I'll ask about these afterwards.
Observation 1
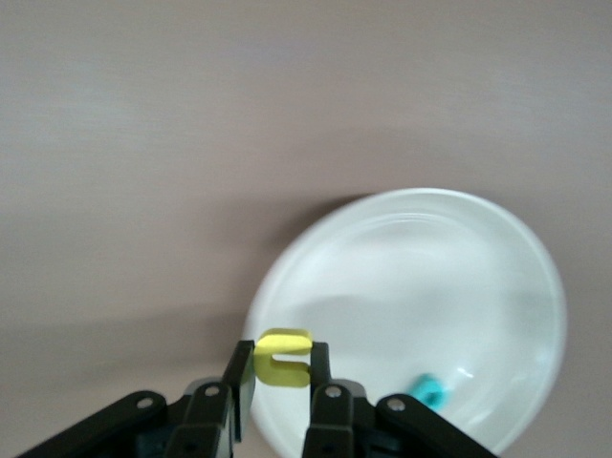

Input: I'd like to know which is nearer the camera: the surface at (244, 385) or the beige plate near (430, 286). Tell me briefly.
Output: Looks like the surface at (244, 385).
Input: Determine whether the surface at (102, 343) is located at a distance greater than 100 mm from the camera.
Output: Yep
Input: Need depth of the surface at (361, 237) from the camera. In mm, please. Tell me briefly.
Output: Roughly 222 mm from the viewpoint.
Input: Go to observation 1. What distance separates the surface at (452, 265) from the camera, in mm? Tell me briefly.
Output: 237 mm from the camera.
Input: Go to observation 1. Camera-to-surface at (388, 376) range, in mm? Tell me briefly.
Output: Roughly 246 mm from the viewpoint.
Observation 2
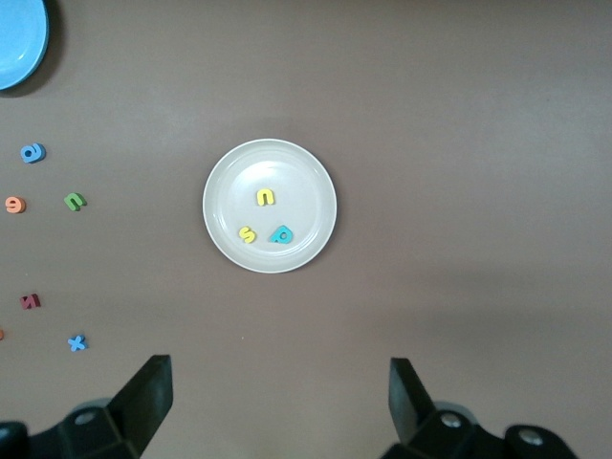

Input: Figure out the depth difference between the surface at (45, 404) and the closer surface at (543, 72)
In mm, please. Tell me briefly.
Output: Around 114 mm deeper.
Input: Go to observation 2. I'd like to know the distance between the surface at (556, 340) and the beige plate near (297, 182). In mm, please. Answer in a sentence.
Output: I'd say 476 mm.
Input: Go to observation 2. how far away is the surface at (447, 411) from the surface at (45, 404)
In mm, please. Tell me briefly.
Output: Straight line: 769 mm.
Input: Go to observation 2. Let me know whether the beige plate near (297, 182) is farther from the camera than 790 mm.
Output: Nope
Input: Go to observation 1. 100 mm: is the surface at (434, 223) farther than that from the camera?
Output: Yep
